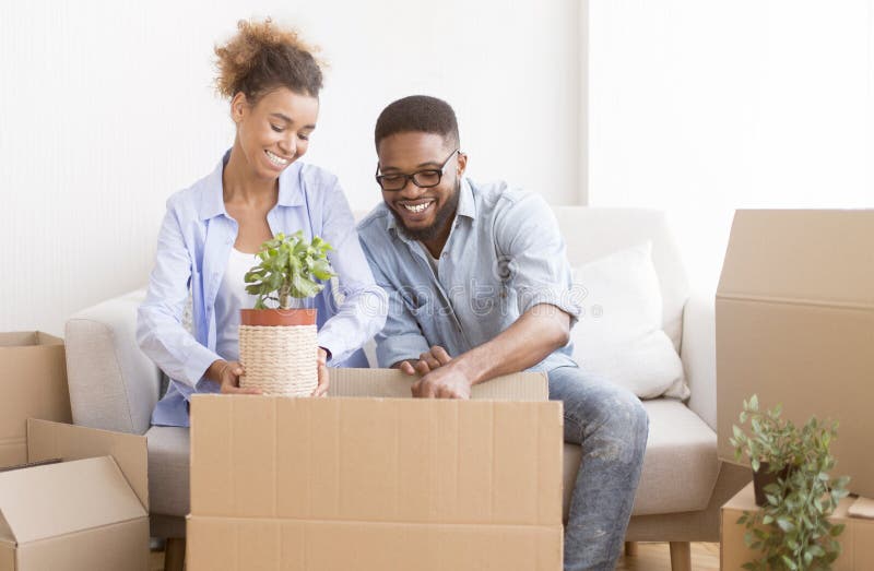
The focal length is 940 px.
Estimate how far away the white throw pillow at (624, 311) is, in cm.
221.7
